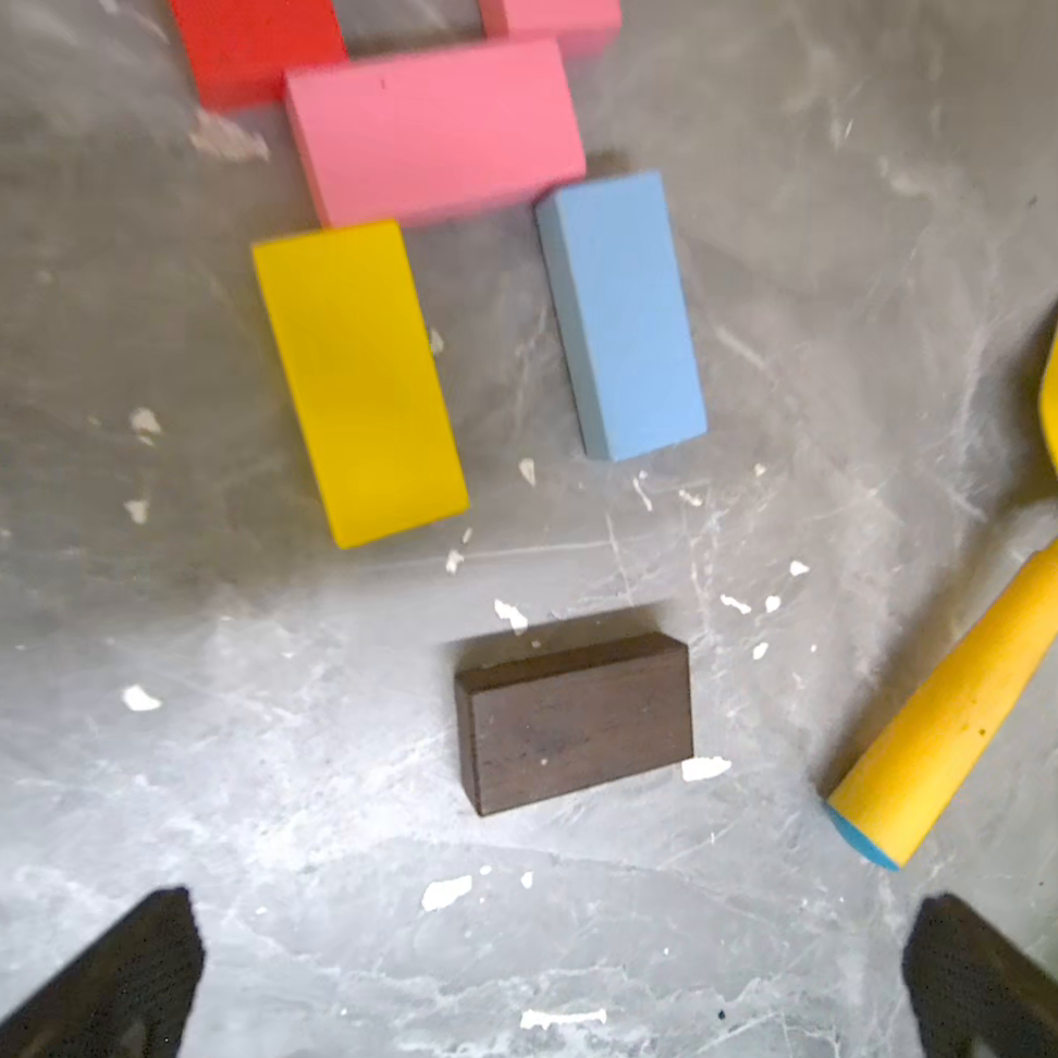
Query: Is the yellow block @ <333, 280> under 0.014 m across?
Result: No.
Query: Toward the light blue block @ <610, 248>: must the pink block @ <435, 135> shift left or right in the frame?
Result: Right.
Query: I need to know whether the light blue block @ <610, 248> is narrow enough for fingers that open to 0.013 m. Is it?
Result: No.
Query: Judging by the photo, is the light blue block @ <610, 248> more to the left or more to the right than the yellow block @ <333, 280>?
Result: Right.
